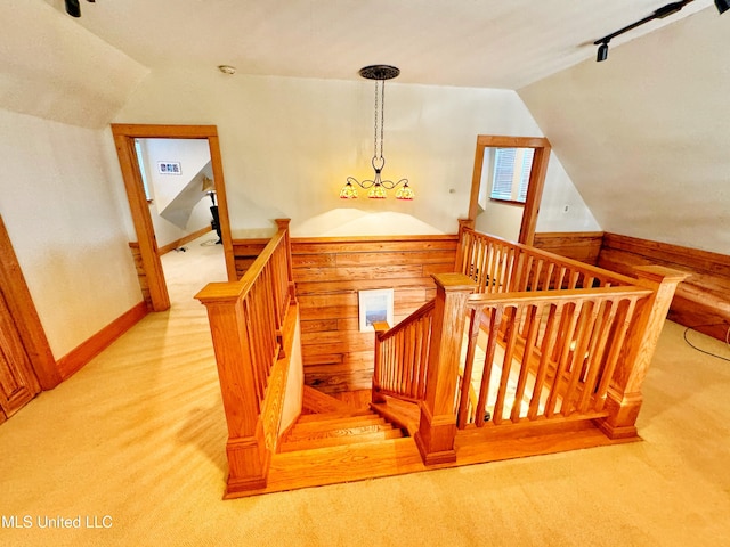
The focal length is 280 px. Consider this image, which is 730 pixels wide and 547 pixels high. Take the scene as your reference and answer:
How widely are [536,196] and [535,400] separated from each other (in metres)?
3.04

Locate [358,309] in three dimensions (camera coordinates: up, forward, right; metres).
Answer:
(-0.47, 3.62, -0.08)

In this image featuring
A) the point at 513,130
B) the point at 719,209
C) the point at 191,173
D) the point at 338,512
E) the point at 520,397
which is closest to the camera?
the point at 338,512

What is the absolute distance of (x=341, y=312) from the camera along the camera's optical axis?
3.62 m

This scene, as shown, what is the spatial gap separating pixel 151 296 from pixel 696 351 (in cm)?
562

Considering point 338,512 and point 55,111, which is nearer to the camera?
point 338,512

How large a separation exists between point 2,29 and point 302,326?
10.3 feet

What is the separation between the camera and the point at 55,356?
6.82 feet

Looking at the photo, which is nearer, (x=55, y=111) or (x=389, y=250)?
(x=55, y=111)

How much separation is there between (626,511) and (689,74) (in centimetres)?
280

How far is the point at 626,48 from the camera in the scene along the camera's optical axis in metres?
2.13

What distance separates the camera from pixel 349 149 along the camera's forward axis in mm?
3176

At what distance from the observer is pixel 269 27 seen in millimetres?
1916

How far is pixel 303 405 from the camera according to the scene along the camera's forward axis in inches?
127

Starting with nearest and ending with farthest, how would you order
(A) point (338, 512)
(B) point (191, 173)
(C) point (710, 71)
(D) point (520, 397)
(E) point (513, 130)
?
(A) point (338, 512), (D) point (520, 397), (C) point (710, 71), (E) point (513, 130), (B) point (191, 173)

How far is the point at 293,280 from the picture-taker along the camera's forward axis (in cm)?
340

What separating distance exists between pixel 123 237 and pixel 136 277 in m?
0.45

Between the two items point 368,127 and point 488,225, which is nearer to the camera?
point 368,127

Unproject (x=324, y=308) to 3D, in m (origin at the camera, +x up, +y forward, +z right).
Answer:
(-0.45, 3.58, -0.52)

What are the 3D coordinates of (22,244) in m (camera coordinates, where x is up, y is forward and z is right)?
(0.20, 1.90, -2.35)

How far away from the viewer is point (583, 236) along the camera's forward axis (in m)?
3.92

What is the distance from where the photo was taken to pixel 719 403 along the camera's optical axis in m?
1.92

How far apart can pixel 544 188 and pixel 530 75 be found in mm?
1430
